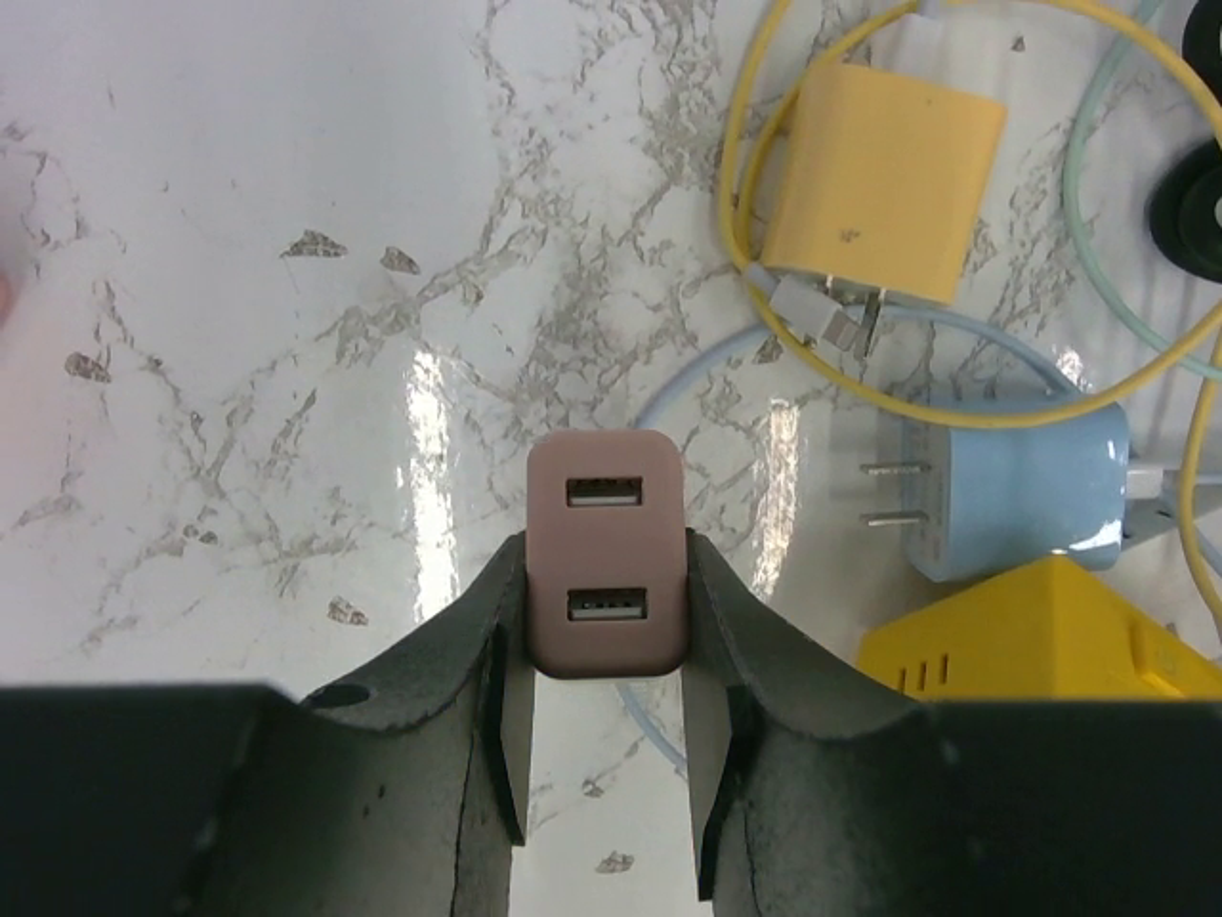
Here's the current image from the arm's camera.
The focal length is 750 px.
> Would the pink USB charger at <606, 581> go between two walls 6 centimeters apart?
yes
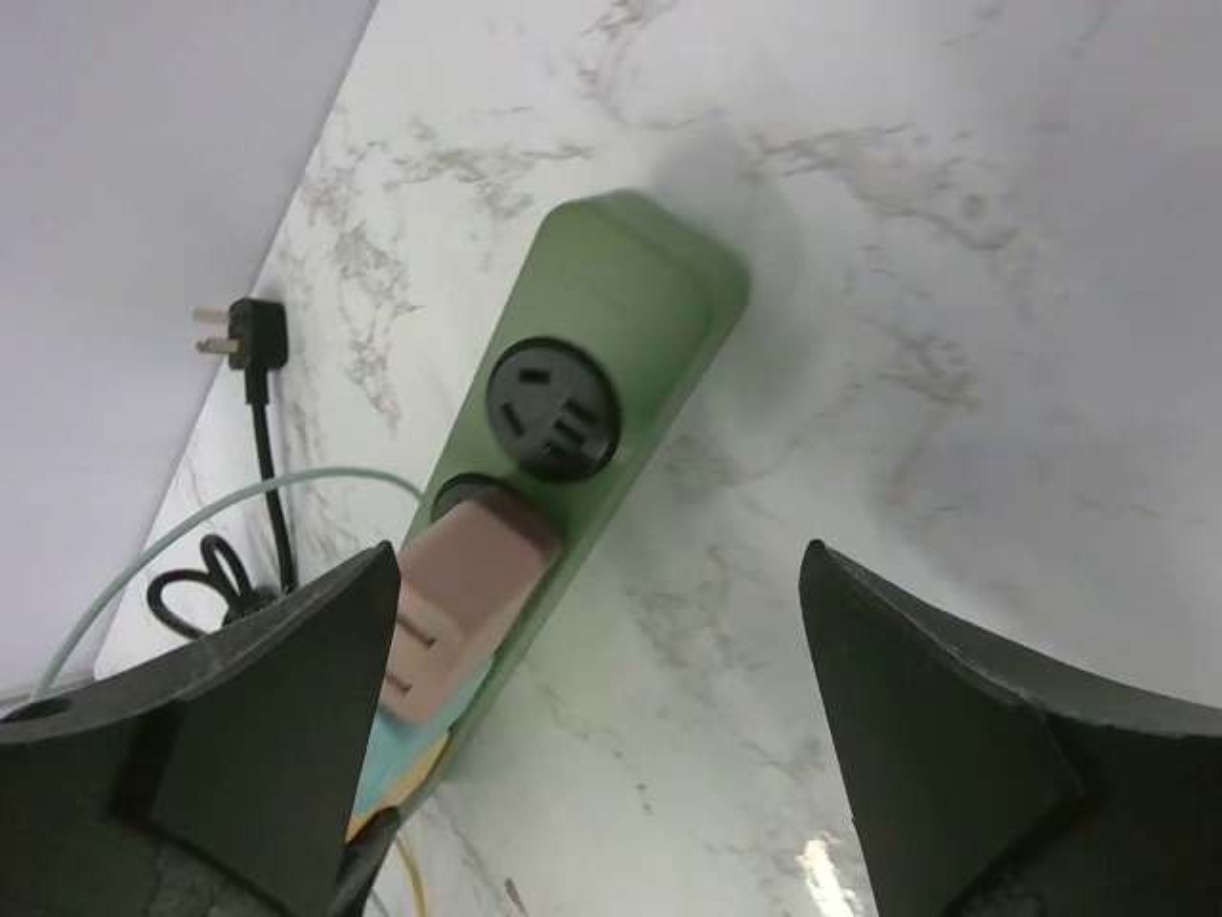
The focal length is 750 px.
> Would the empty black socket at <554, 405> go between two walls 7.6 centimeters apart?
yes
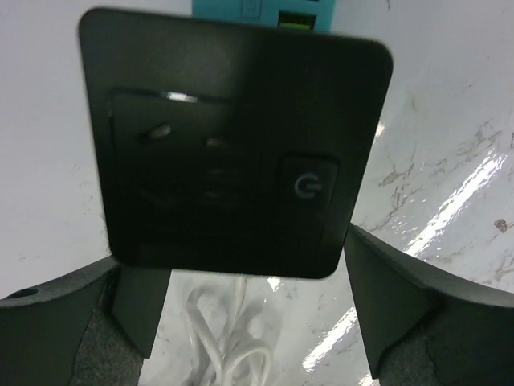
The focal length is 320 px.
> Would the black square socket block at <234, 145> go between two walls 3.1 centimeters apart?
no
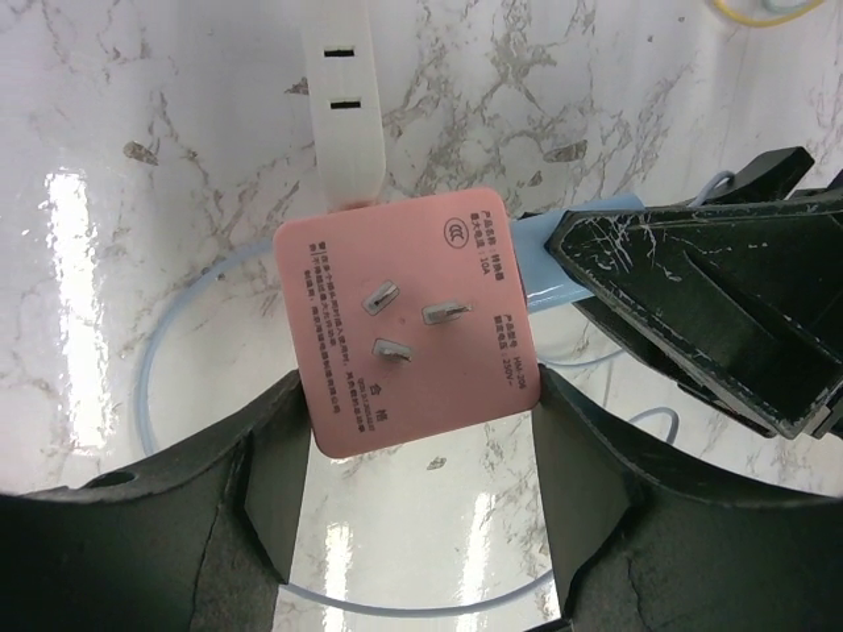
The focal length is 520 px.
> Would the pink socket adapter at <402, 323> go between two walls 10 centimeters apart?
yes
